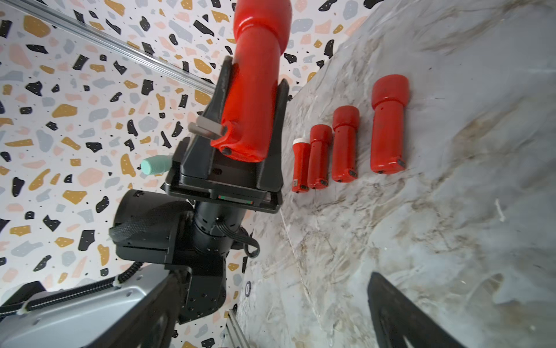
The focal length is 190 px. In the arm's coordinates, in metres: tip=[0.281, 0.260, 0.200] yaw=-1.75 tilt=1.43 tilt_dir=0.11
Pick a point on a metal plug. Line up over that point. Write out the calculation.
Metal plug: pixel (207, 129)
Spot straight below the gripper: (483, 325)
Offset right in the image ≈ 0.018 m (measured in the arm's xy plane; from this camera angle, the point appears left of the landing spot)
Offset up in the image ≈ 0.064 m
Image right, in the arm's axes = (cos(yaw), sin(yaw)) = (cos(-1.75), sin(-1.75)) = (-0.178, -0.984)
Image up, in the arm's axes = (-sin(yaw), cos(yaw)) = (0.984, -0.178)
Move = offset right × image right + offset up × image up = 0.018 × (-0.178, -0.984) + 0.064 × (0.984, -0.178) = (0.060, -0.029) m
Goal = tip + move = (0.281, 0.260) + (0.060, -0.029) = (0.341, 0.231) m
Distance to move = √(0.060² + (-0.029)²) = 0.067 m
Lined up already (within 0.02 m)? 0.067 ≥ 0.02, so no
